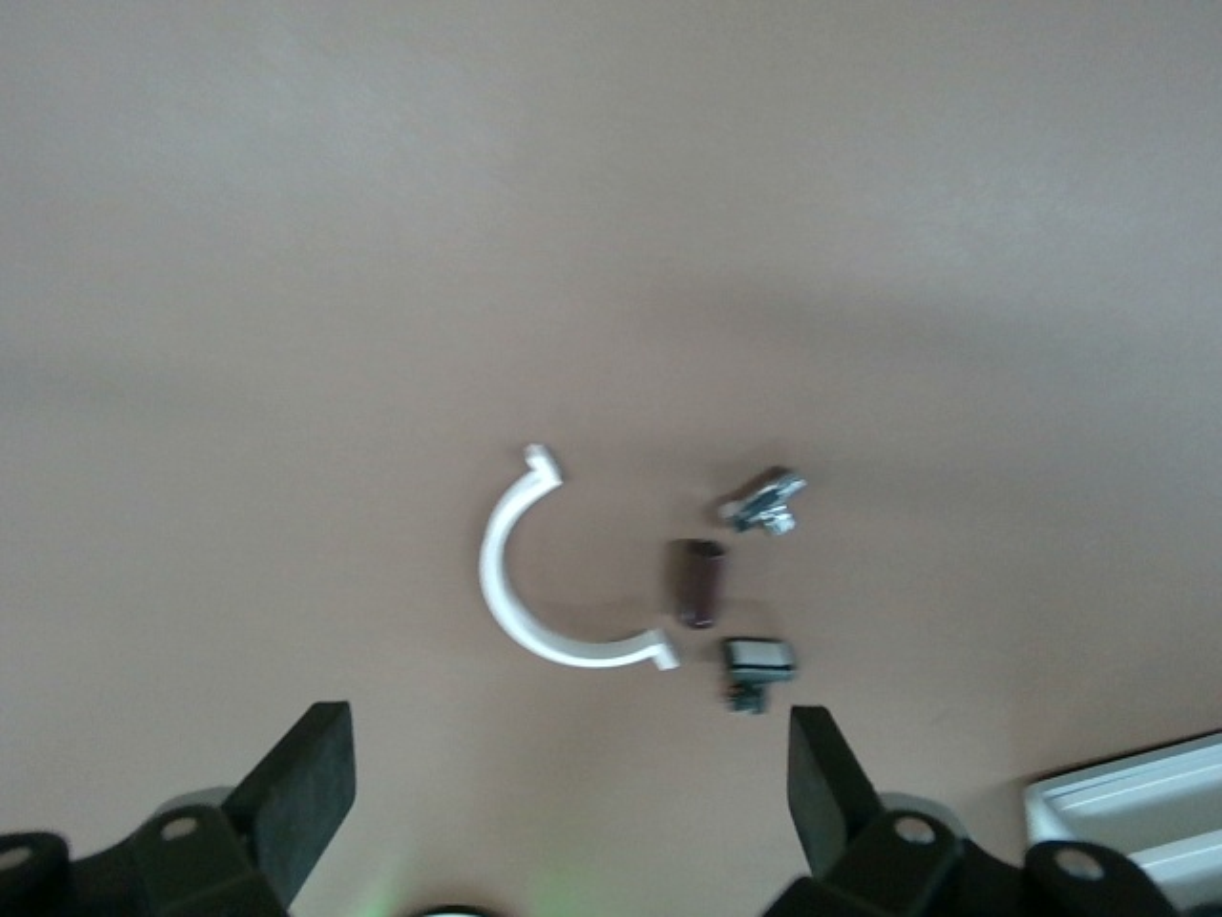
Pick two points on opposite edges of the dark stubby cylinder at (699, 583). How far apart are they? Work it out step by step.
Physical size ~ 6.5 cm
Edge pixels: (695, 627), (704, 542)
Apparent size = sqrt((704 - 695)**2 + (627 - 542)**2) = 85 px
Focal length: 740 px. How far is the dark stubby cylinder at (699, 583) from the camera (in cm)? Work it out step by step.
Depth = focal length * physical size / apparent size = 740 * 6.5 / 85 = 56.6 cm
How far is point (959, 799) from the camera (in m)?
0.650
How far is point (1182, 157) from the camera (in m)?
0.483
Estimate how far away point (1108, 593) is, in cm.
58.9
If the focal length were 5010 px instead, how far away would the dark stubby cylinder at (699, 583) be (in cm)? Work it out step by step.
Depth = focal length * physical size / apparent size = 5010 * 6.5 / 85 = 383.1 cm
